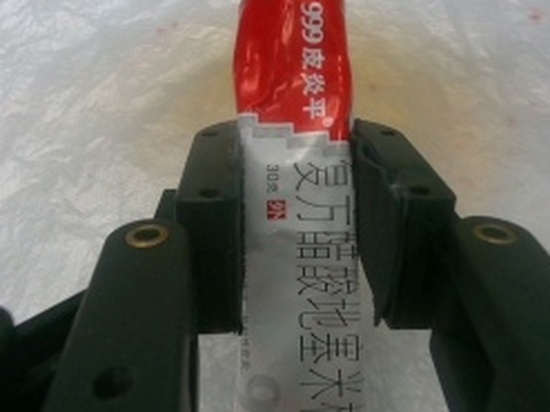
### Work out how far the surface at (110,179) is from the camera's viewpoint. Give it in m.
The camera is 0.146 m from the surface at (110,179).

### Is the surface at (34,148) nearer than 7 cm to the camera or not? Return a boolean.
False

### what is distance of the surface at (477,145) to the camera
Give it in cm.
About 15.2 cm.

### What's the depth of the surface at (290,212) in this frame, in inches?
3.8 in, roughly.

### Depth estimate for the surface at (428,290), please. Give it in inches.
It's about 3.3 in away.

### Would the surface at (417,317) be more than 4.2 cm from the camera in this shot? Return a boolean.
True

